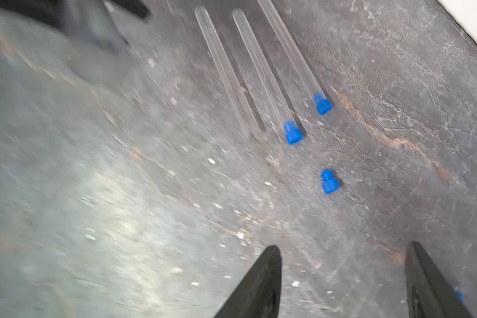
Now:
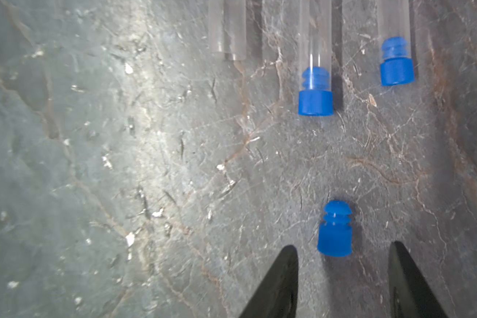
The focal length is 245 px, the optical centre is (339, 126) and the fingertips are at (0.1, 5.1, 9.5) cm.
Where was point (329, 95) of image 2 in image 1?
[298, 129]
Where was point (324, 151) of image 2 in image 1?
[309, 154]
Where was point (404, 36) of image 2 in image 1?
[320, 91]
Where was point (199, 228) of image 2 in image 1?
[270, 215]
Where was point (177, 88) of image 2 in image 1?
[235, 159]
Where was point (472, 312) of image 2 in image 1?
[412, 193]
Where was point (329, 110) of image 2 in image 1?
[302, 135]
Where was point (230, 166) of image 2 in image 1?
[271, 181]
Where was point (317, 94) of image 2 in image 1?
[293, 131]
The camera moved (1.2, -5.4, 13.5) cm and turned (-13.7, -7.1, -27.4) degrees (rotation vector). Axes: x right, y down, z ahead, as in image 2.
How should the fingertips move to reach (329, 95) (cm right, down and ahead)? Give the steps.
Match in image 1: (298, 129)
Lens distortion: small
Corrected for the turn = (298, 129) rotated by (13.7, 7.1, 27.4) degrees = (344, 59)
Disparity in y = 59 - 95 = -36 px
Pixels from centre = 59 - 126 = -67 px
Depth = (focal length × move down - pixels from centre × move ahead) / disparity = (245 × (-5.4) - (-67) × 13.5) / (-36) = (-1323 - (-904.5)) / (-36) = -418.5 / (-36) = 11.6 cm
Right of the camera ≈ -0.5 cm
Down from the camera ≈ -1.3 cm
Offset = (right, down, depth) - fingertips = (-0.5, -1.3, 11.6) - (0.1, 5.1, 9.5) = (-0.6, -6.4, 2.1) cm
Between the fingers? no
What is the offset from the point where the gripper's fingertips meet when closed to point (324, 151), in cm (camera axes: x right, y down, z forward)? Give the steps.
Match in image 1: (309, 154)
Lens distortion: small
Corrected for the turn = (309, 154) rotated by (13.7, 7.1, 27.4) degrees = (343, 87)
Disparity in y = 87 - 151 = -64 px
Pixels from centre = 87 - 126 = -39 px
Depth = (focal length × move down - pixels from centre × move ahead) / disparity = (245 × (-5.4) - (-39) × 13.5) / (-64) = (-1323 - (-526.5)) / (-64) = -796.5 / (-64) = 12.4 cm
Right of the camera = (x - centre x) × depth / focal length = (324 - 339) × 12.4 / 245 = -0.8 cm
Down from the camera = (y - centre y) × depth / focal length = (151 - 126) × 12.4 / 245 = 1.3 cm
Offset = (right, down, depth) - fingertips = (-0.8, 1.3, 12.4) - (0.1, 5.1, 9.5) = (-0.9, -3.8, 2.9) cm
Between the fingers? no
